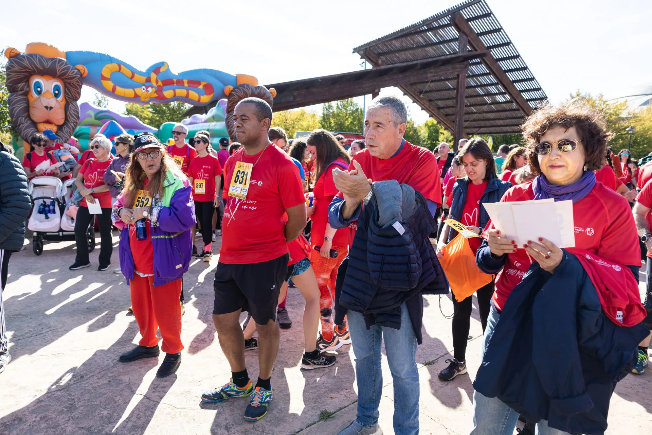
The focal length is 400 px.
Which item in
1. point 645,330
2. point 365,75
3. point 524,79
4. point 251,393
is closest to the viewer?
point 645,330

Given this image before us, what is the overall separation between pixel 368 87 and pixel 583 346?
1430cm

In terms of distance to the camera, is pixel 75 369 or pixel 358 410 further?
pixel 75 369

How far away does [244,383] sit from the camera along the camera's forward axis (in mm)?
3031

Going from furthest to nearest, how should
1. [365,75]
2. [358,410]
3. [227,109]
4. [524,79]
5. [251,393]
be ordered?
[524,79] > [365,75] > [227,109] > [251,393] > [358,410]

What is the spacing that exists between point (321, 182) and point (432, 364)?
6.25ft

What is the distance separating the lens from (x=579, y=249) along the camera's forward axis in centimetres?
177

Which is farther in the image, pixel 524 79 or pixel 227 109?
pixel 524 79

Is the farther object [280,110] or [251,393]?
[280,110]

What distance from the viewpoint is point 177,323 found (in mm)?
3436

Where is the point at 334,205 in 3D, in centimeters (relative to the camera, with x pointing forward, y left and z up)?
(234, -5, 7)

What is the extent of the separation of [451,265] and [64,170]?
7.61m

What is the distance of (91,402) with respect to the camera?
2.95 m

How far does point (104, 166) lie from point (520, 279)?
600 cm

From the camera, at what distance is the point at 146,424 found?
271 centimetres

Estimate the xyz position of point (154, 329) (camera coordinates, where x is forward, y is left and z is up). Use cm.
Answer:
(366, 156, -102)

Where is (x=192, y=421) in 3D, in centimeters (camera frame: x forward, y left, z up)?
(275, 91, -139)

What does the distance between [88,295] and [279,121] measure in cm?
4242

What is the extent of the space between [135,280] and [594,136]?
344cm

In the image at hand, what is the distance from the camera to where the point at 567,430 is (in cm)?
163

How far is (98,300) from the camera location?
16.4ft

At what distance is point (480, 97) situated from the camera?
20094mm

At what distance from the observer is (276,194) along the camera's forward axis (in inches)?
112
